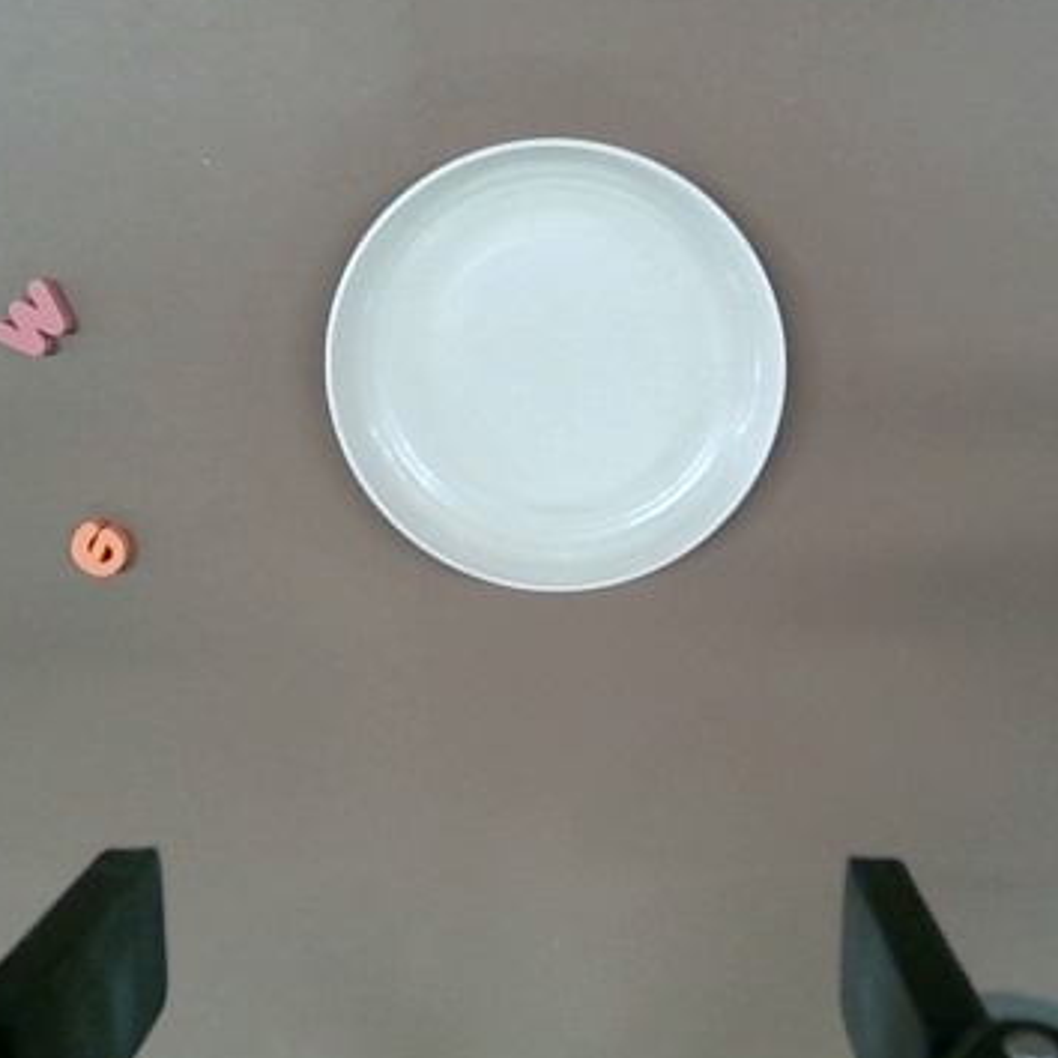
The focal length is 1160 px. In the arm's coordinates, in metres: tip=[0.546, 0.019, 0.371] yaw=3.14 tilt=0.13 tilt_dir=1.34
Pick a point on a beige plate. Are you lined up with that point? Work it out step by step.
Beige plate: at (557, 366)
Where the gripper would land: (581, 398)
Offset right in the picture ~ -0.011 m
Offset up in the picture ~ 0.015 m
Picture right, in the arm's axes = (cos(yaw), sin(yaw)) = (cos(3.14), sin(3.14)) = (-1.000, 0.002)
Picture up, in the arm's axes = (-sin(yaw), cos(yaw)) = (-0.002, -1.000)
Move = offset right * picture right + offset up * picture up = -0.011 * (-1.000, 0.002) + 0.015 * (-0.002, -1.000) = (0.011, -0.015) m
Goal = tip + move = (0.546, 0.019) + (0.011, -0.015) = (0.557, 0.004) m
Length of the move = sqrt(0.011**2 + (-0.015)**2) = 0.019 m
Lined up (within 0.02 m)? 0.019 < 0.02, so yes
